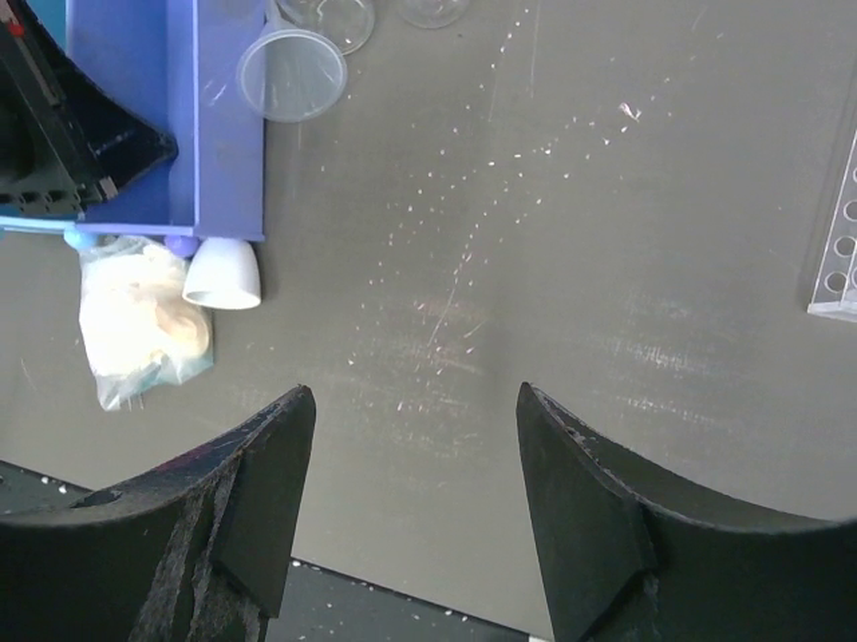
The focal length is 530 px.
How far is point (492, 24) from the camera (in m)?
0.312
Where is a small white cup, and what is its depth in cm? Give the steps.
Pixel: (221, 281)
Edge pixels: (188, 274), (259, 274)
Span in the image = 259 − 188 = 71 px
True span ≈ 4.2 cm
Distance from the camera = focal length × true span / span in the image = 530 × 4.2 / 71 = 31.4 cm
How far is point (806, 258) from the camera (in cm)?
27.8
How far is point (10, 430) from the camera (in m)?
0.387
